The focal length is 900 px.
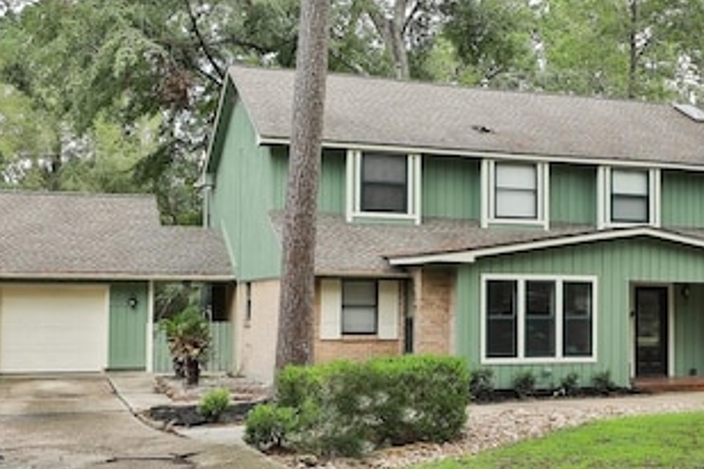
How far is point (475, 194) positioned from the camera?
1898 cm

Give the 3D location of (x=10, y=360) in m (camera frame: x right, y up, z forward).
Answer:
(-7.86, -2.93, 21.29)

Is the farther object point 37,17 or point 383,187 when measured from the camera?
point 37,17

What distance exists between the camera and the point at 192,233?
23.9 m

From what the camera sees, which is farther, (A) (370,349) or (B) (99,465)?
(A) (370,349)

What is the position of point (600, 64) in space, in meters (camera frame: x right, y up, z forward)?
(9.13, 6.22, 32.85)

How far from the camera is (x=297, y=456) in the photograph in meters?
9.97

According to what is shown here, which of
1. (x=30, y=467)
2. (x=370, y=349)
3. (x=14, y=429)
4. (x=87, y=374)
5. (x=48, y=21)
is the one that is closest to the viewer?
(x=30, y=467)

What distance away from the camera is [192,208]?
32.3m

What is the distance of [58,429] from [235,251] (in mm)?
9770

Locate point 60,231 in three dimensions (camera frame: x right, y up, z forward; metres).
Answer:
(-7.17, 0.07, 22.80)

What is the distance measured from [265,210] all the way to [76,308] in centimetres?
614

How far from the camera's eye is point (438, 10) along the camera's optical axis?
3277 centimetres

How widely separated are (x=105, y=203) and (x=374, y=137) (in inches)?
375

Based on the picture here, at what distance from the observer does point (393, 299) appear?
17.5 meters

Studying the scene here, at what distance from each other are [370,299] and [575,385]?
4198mm

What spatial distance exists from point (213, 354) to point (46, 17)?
13712 millimetres

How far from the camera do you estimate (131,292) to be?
2211cm

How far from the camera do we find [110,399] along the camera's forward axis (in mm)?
16358

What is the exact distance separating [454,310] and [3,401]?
804 centimetres

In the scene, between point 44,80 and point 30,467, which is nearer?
point 30,467

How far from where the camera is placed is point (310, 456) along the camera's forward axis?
9.84m

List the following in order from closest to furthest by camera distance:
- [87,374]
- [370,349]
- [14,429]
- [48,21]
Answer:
[14,429], [370,349], [87,374], [48,21]
